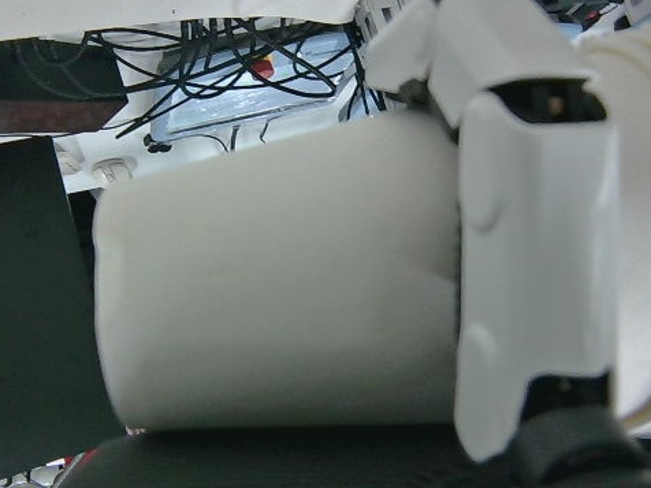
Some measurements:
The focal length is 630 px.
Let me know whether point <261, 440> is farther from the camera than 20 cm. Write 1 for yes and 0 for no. 0
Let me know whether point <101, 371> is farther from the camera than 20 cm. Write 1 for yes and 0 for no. 1
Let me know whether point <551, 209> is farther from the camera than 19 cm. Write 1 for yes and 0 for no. 0
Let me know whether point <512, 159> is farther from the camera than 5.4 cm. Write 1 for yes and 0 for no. 1
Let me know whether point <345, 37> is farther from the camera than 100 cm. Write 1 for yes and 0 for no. 0
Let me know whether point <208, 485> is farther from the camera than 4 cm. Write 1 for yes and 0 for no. 1
